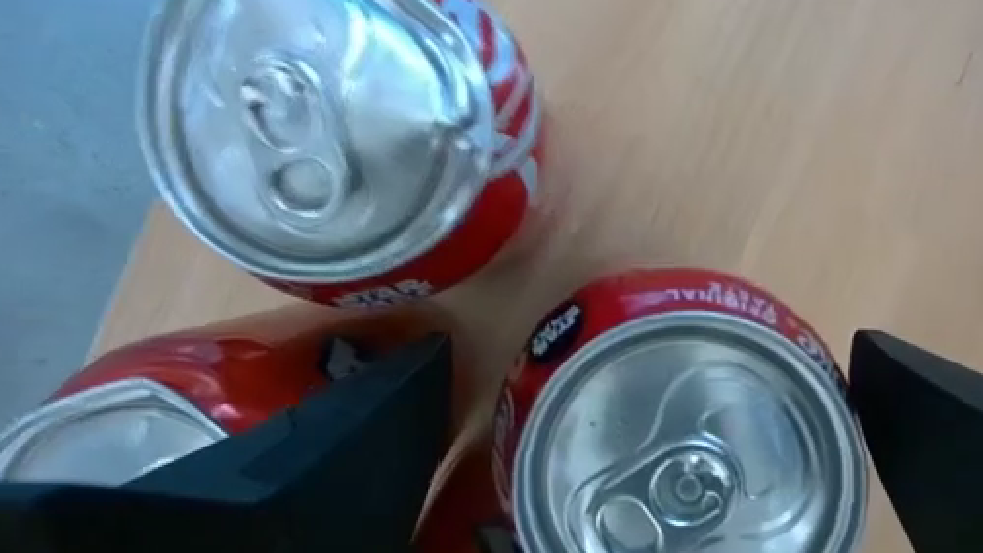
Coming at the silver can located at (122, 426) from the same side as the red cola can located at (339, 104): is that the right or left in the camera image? right
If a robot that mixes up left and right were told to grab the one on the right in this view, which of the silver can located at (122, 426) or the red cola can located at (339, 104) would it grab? the silver can
